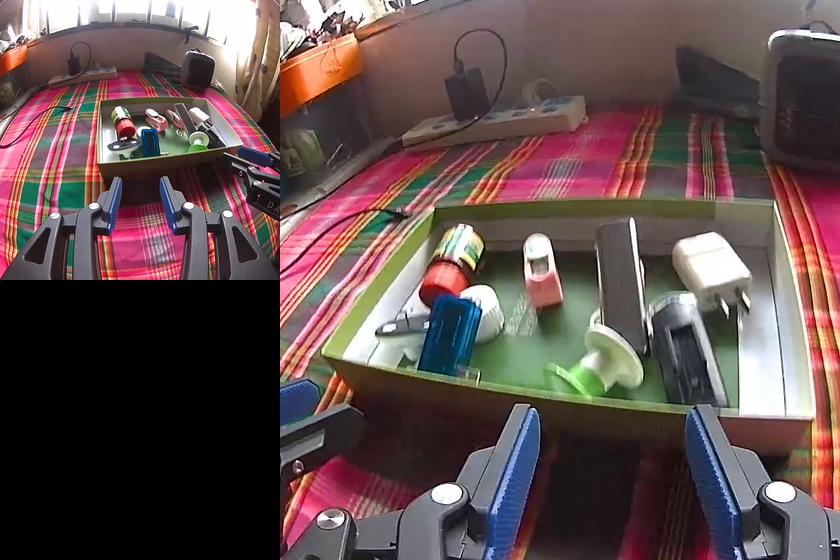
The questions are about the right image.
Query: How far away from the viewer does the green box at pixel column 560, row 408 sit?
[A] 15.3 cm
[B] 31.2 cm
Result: A
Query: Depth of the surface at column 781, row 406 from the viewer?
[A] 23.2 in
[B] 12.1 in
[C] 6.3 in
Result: C
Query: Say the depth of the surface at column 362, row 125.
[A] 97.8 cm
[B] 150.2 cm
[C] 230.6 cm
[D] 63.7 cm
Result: D
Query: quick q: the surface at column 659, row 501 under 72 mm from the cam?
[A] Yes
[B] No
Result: B
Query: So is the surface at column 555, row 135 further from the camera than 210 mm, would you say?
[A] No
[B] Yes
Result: B
